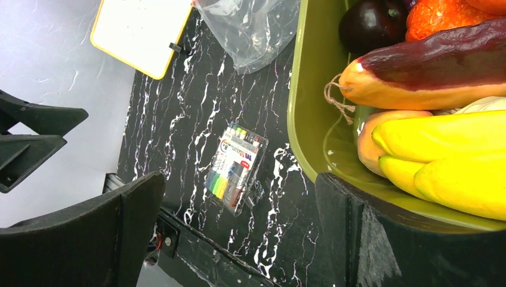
Along the gripper's axis, how far is the matt olive plastic bin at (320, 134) ahead of the jaws? (Unit: cm) -> Something like 9.2 centimeters.
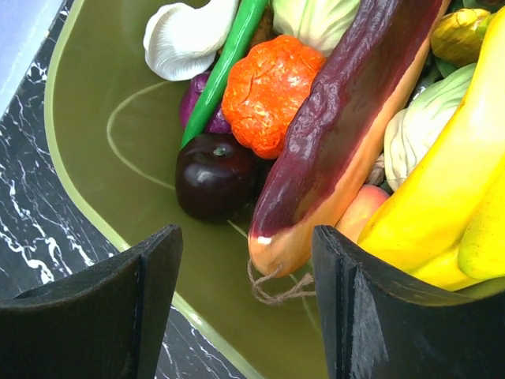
Along the gripper's axis, how far is the peach ahead of the jaws? (Unit: cm) -> Something like 5.7 centimeters.
